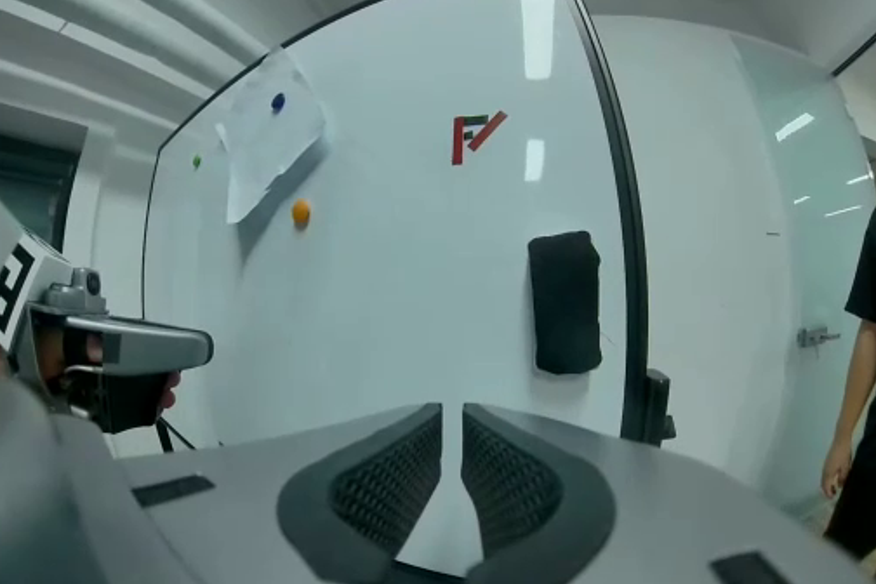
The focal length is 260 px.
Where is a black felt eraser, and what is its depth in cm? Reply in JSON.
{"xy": [564, 263], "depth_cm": 21.3}
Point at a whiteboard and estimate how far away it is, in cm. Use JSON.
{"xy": [398, 299], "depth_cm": 27.0}
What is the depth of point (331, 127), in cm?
31.3
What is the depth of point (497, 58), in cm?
25.3
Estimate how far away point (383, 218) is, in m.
0.28
